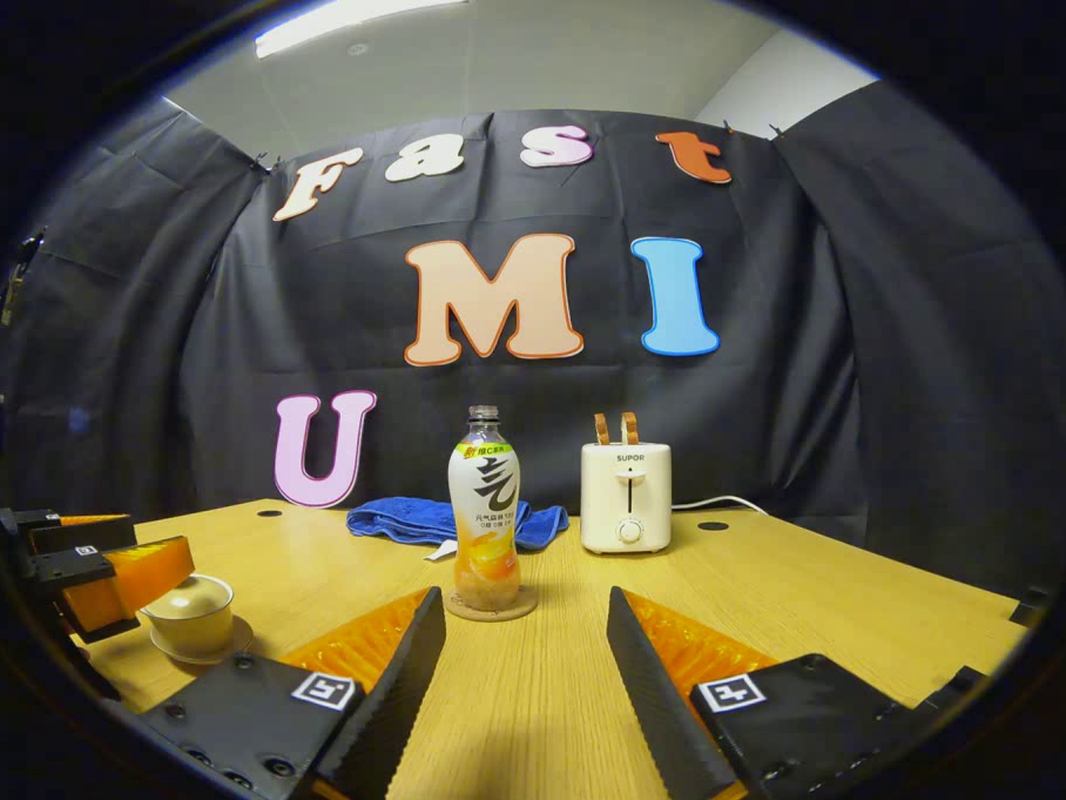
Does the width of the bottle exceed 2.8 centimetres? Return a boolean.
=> true
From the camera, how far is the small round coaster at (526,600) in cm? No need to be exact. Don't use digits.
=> thirty-six centimetres
